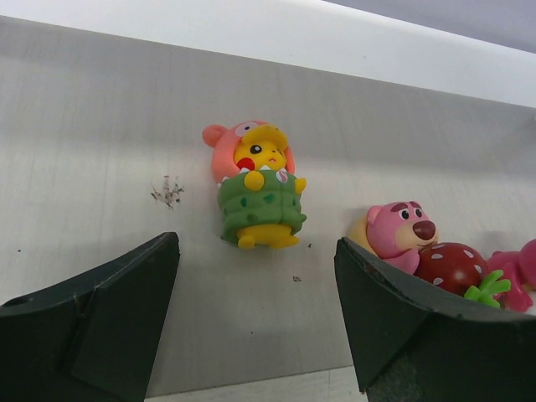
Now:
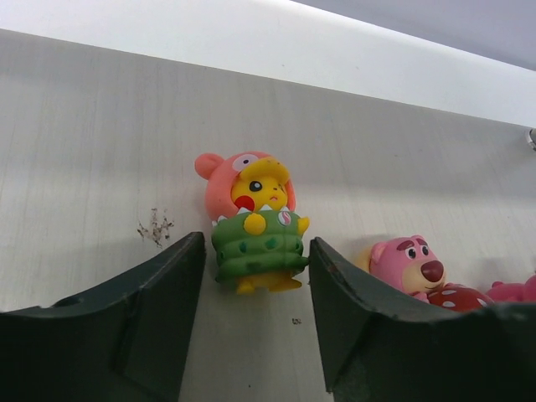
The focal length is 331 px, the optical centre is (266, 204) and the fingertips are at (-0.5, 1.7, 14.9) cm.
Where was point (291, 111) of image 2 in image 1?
[294, 92]
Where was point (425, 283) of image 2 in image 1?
[417, 241]
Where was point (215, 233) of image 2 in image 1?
[220, 192]
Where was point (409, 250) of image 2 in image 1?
[403, 212]
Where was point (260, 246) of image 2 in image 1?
[259, 200]
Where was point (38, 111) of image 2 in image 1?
[64, 93]
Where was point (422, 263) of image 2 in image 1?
[414, 222]
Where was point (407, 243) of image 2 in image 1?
[401, 205]
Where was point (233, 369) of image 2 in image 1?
[237, 317]
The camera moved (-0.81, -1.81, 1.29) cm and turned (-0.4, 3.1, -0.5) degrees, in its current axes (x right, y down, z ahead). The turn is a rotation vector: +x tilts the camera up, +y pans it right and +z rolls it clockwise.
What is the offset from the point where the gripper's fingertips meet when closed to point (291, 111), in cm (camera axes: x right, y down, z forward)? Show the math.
Same point in image 1: (294, 92)
Lens distortion: small
Without the rotation = (294, 92) rotated by (0.4, -3.1, 0.5) degrees = (277, 90)
Disparity in y = 90 − 111 = -21 px
Pixels from centre = 90 − 204 = -114 px
Depth = (focal length × move down − pixels from centre × move ahead) ÷ disparity = (331 × (-1.81) − (-114) × 1.29) ÷ (-21) = (-599.11 − (-147.06)) ÷ (-21) = -452.05 ÷ (-21) = 21.5 cm
Right of the camera = (x − centre x) × depth ÷ focal length = (291 − 266) × 21.5 ÷ 331 = 1.6 cm
Down from the camera = (y − centre y) × depth ÷ focal length = (111 − 204) × 21.5 ÷ 331 = -6.0 cm
From the fingertips = (right, down, depth) − fingertips = (1.6, -6.0, 21.5) − (-0.5, 1.7, 14.9) = (2.1, -7.7, 6.6) cm
Would the fingertips close on that exact spot? no
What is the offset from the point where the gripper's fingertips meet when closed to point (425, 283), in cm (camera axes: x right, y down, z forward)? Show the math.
Same point in image 1: (417, 241)
Lens distortion: small
Without the rotation = (417, 241) rotated by (0.4, -3.1, 0.5) degrees = (395, 239)
Disparity in y = 239 − 283 = -44 px
Pixels from centre = 239 − 204 = 35 px
Depth = (focal length × move down − pixels from centre × move ahead) ÷ disparity = (331 × (-1.81) − 35 × 1.29) ÷ (-44) = (-599.11 − 45.15) ÷ (-44) = -644.26 ÷ (-44) = 14.6 cm
Right of the camera = (x − centre x) × depth ÷ focal length = (425 − 266) × 14.6 ÷ 331 = 7.0 cm
Down from the camera = (y − centre y) × depth ÷ focal length = (283 − 204) × 14.6 ÷ 331 = 3.5 cm
From the fingertips = (right, down, depth) − fingertips = (7.0, 3.5, 14.6) − (-0.5, 1.7, 14.9) = (7.5, 1.8, -0.3) cm
Would the fingertips close on that exact spot? no
